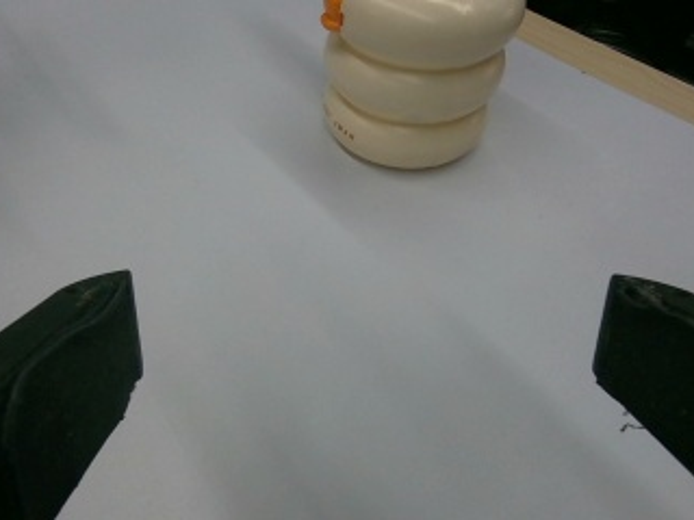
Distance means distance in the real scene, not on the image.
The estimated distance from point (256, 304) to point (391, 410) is 0.079 m.
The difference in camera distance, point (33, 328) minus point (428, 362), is -0.146 m.
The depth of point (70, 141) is 0.290 m.
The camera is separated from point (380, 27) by 0.219 m.
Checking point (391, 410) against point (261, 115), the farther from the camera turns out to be point (261, 115).
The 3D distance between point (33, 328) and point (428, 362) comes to 0.170 m.
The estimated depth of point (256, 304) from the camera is 0.224 m.
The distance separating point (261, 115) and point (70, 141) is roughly 0.122 m.
